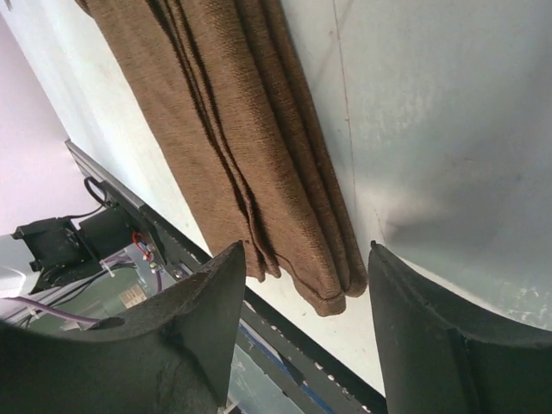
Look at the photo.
**Out of the spot at pixel <252, 19> and the spot at pixel <485, 67>, which one is the farther away?**
spot at pixel <252, 19>

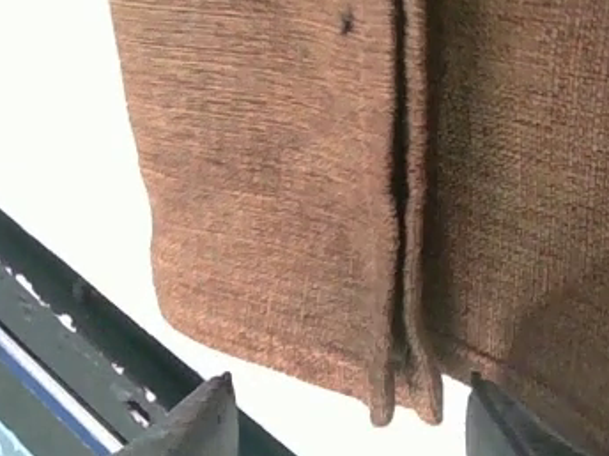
**Out of the spot at pixel <255, 76> and the spot at pixel <87, 94>, which one is the farther away?**
spot at pixel <87, 94>

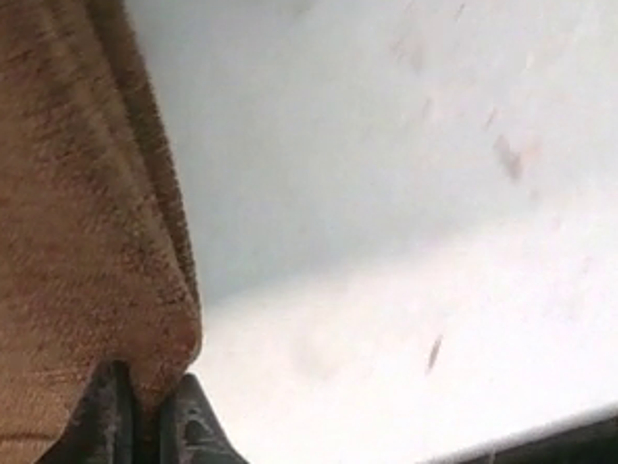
**Out of the spot at pixel <98, 419> and the spot at pixel <396, 348>, which one is the farther away?**
spot at pixel <396, 348>

